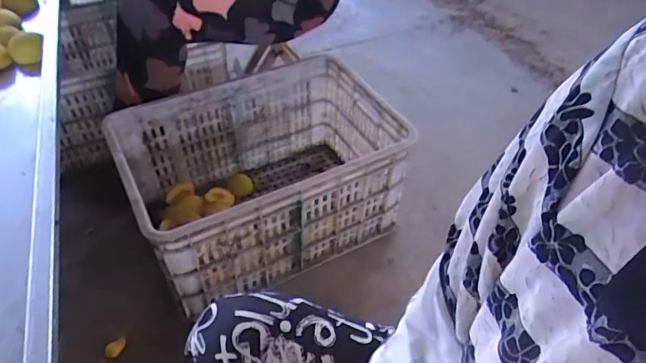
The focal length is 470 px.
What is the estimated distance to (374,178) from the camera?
0.927 metres

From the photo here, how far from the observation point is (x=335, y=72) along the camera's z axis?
1156 mm

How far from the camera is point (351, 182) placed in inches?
35.17

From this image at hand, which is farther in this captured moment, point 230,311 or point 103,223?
point 103,223

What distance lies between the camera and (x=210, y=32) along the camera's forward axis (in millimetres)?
1067

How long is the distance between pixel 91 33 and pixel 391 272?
40.89 inches

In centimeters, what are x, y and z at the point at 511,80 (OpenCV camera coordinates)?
(63.2, -33.9, 159.1)

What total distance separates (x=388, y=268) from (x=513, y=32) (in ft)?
4.159

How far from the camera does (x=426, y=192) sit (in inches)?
61.85

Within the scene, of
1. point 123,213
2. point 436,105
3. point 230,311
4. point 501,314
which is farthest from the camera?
point 436,105

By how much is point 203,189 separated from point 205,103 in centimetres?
24.2

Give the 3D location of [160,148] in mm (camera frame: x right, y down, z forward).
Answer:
(-356, -72, 1042)

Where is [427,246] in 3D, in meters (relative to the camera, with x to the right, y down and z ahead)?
(0.241, 0.149, 1.094)

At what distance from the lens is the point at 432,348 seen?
1.204 feet

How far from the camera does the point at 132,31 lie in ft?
3.077

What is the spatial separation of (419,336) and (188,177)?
0.861 metres

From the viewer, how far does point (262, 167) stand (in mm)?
1237

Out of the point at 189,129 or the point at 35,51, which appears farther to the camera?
the point at 189,129

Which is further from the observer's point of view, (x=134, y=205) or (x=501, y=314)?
(x=134, y=205)

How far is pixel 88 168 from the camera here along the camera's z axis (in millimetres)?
1205

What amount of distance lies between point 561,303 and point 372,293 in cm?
84.0

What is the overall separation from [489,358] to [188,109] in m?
0.871

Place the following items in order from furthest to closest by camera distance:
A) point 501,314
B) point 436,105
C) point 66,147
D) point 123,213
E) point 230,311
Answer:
1. point 436,105
2. point 66,147
3. point 123,213
4. point 230,311
5. point 501,314
